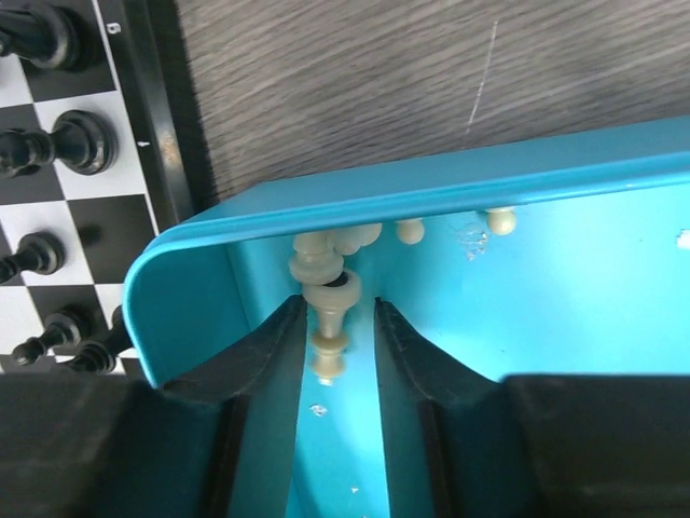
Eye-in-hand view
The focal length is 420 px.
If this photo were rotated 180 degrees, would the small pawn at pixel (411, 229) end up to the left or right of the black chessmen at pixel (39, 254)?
left
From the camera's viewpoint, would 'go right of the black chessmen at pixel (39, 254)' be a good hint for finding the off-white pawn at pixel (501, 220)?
yes
